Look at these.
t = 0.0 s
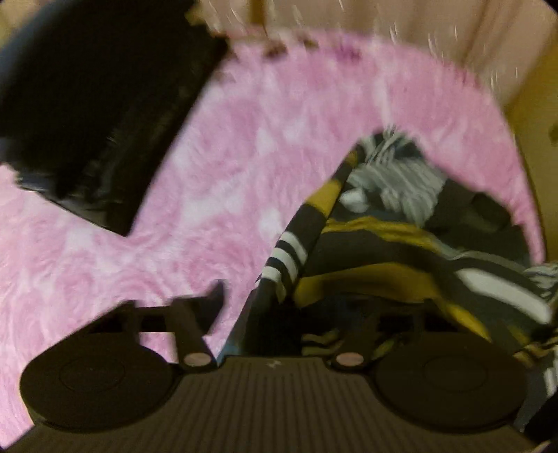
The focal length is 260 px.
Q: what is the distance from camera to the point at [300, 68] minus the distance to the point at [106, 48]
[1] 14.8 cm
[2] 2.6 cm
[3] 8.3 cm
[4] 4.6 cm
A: 1
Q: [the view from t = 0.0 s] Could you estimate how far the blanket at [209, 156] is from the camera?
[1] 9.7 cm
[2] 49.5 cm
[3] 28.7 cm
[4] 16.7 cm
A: 3
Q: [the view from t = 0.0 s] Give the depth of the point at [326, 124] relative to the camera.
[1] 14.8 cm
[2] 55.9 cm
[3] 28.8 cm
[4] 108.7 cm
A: 3
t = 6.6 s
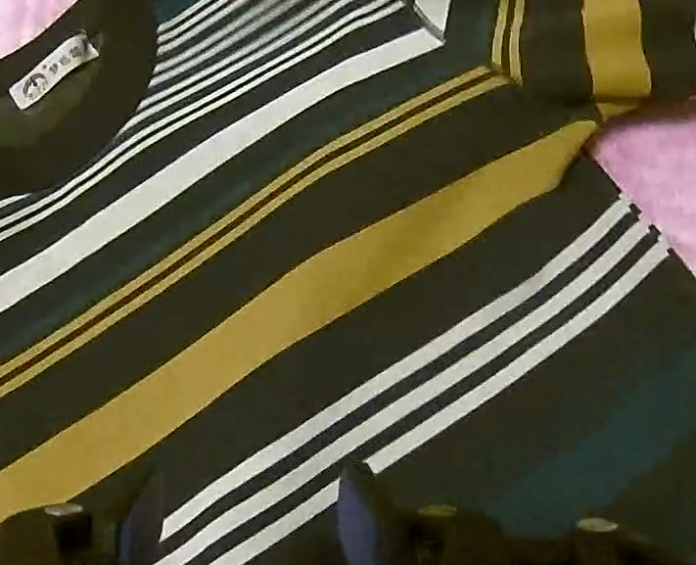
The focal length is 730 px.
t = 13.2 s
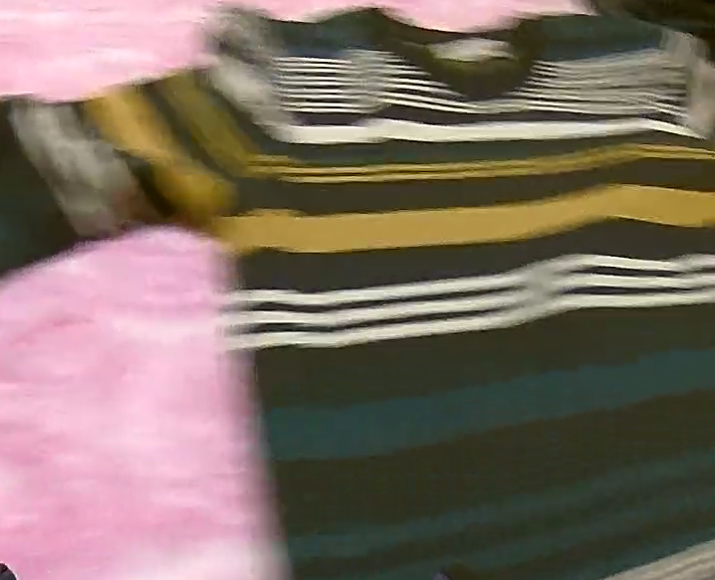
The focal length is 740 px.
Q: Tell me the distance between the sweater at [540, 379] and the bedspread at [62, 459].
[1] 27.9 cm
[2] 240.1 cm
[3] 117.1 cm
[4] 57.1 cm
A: 1
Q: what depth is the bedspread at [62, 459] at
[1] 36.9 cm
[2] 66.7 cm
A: 1
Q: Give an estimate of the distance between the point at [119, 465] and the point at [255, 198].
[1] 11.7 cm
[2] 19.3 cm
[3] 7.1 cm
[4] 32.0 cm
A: 2
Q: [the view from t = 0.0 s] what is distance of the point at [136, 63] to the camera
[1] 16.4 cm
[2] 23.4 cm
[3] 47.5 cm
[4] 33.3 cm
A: 2
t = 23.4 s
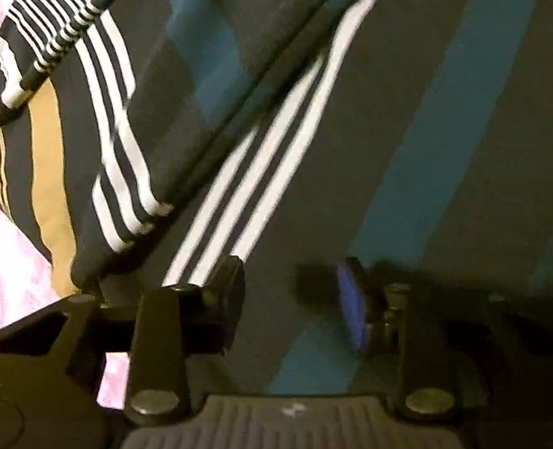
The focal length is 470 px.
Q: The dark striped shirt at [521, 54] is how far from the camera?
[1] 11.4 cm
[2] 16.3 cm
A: 2
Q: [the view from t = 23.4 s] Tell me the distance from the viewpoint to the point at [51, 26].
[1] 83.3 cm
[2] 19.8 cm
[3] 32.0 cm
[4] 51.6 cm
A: 3
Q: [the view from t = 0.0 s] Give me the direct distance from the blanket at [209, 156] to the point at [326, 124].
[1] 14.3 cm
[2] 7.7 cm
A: 1
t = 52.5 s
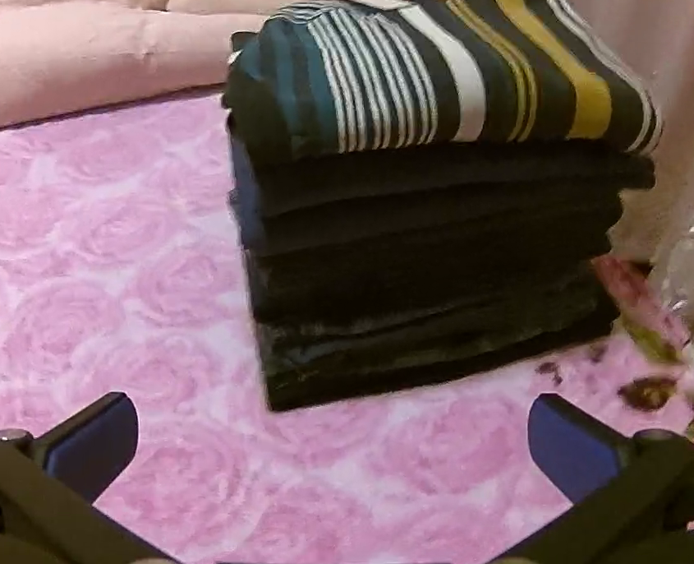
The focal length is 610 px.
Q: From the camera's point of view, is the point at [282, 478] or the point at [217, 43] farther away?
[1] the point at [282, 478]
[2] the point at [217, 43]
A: 2
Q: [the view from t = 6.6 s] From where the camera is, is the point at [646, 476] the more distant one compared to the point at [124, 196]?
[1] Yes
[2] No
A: 2
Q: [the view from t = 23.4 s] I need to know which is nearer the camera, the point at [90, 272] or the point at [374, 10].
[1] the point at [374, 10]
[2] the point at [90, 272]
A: 1
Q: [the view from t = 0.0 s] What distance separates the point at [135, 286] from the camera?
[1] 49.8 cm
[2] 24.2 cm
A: 2
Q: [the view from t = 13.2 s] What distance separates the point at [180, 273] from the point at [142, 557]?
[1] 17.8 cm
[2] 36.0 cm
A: 1
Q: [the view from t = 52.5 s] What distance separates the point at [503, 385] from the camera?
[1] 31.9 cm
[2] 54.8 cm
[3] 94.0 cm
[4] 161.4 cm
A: 2
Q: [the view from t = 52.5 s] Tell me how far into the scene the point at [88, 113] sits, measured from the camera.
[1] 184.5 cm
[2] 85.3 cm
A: 2
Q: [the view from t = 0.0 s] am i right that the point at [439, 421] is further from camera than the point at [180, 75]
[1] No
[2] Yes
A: 1
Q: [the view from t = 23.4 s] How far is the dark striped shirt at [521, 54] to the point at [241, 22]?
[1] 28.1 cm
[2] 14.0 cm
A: 2
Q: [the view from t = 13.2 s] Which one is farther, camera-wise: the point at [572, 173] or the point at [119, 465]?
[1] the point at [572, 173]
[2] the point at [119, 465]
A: 1
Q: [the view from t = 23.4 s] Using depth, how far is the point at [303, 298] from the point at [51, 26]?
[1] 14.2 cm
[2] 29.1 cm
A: 2
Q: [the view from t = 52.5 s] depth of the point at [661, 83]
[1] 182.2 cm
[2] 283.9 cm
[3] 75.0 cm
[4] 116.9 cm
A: 4
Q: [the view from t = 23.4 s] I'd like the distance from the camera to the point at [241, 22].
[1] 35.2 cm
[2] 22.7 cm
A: 2
